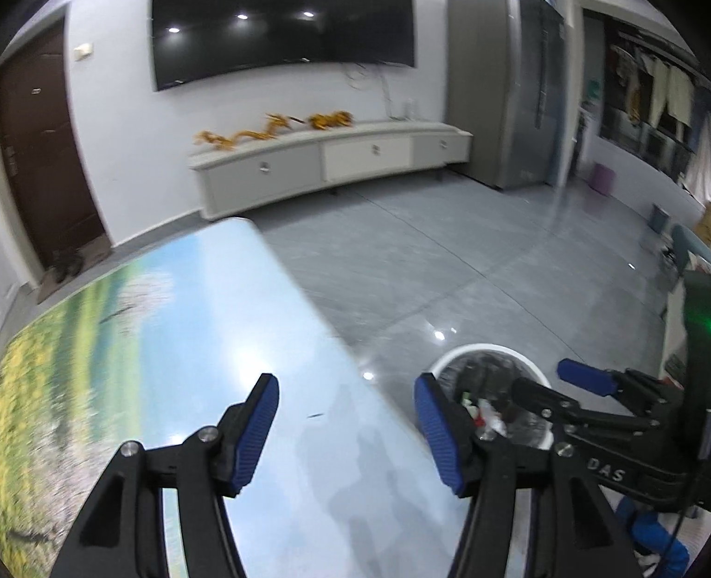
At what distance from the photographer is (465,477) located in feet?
0.198

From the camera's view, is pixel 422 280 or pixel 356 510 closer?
pixel 356 510

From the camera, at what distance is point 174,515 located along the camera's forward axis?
0.121 metres

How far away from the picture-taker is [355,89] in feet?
4.732

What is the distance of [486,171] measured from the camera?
1800mm

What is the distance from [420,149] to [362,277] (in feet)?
3.585

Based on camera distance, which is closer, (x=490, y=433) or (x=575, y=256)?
(x=490, y=433)

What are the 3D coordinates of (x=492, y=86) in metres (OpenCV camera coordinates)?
(0.934, -1.380, 1.405)

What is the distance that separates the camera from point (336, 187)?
1.722 metres

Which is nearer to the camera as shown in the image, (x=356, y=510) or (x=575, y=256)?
(x=356, y=510)

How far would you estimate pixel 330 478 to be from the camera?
0.158 meters

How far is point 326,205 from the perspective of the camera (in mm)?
1522

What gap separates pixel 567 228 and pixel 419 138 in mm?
1134

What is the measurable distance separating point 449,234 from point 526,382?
1.233 meters

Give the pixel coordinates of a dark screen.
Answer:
[282, 32]

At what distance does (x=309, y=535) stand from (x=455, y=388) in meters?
0.382

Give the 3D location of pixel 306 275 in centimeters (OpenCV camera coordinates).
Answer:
(-18.1, -5.0, 105.1)

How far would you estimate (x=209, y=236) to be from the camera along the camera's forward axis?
0.390 metres

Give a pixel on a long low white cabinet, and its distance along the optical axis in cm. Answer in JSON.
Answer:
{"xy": [332, 162], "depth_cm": 138.2}
